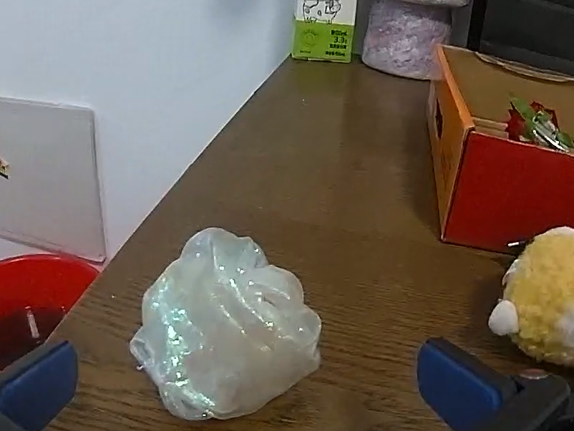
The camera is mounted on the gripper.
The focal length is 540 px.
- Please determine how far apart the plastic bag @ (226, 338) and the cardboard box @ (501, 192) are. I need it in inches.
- 7.4 inches.
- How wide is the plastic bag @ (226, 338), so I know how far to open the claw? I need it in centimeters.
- 6.2 centimeters.
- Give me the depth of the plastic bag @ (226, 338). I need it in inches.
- 6.7 inches.
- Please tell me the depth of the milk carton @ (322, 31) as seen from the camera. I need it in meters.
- 0.623 meters.
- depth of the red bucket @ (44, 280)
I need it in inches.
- 39.4 inches.
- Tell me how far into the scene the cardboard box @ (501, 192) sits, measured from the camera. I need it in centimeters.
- 27.5 centimeters.
